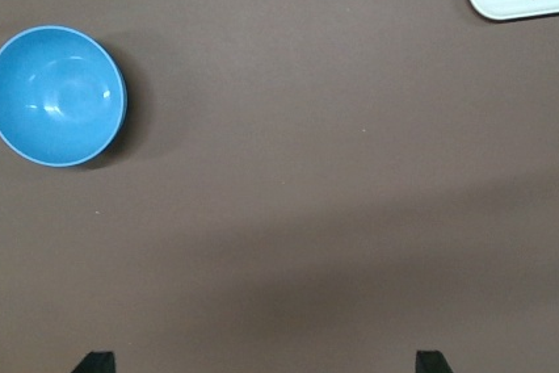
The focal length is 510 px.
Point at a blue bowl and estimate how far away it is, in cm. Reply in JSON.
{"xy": [54, 86], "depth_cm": 52.1}
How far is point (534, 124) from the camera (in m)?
0.536
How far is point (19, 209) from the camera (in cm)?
55.6
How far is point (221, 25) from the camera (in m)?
0.528
